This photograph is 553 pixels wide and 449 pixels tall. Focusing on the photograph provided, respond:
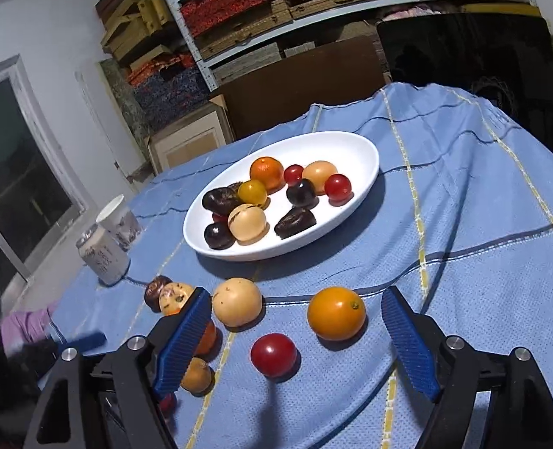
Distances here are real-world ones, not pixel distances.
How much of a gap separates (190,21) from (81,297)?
1.28m

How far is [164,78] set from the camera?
4.561 feet

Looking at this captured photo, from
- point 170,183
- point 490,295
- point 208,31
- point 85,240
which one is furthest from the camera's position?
point 208,31

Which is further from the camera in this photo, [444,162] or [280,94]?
[280,94]

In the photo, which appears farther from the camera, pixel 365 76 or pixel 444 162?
pixel 365 76

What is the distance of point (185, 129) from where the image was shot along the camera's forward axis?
1.40m

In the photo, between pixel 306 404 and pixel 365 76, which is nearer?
pixel 306 404

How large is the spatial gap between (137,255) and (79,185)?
1217 mm

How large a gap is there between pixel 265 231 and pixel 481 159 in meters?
0.26

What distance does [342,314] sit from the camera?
146 millimetres

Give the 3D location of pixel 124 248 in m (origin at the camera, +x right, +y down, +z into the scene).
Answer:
(-0.290, 0.046, 0.435)

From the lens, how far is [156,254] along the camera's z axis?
374 millimetres

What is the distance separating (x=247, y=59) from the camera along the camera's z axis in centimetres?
117.7

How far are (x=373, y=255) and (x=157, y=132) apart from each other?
1706mm

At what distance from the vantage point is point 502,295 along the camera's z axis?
4.85 inches

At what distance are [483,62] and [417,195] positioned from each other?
114.8 centimetres

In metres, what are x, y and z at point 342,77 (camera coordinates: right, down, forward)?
(0.304, -0.705, 1.077)

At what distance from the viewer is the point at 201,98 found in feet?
4.57

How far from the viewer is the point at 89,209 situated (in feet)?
4.06

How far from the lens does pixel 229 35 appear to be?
106.1 cm

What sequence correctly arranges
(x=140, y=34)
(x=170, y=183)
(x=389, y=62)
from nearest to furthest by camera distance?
(x=170, y=183)
(x=389, y=62)
(x=140, y=34)

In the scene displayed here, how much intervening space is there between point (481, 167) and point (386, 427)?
26.1 centimetres

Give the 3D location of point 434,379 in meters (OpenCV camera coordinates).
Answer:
(0.044, 0.045, 0.055)
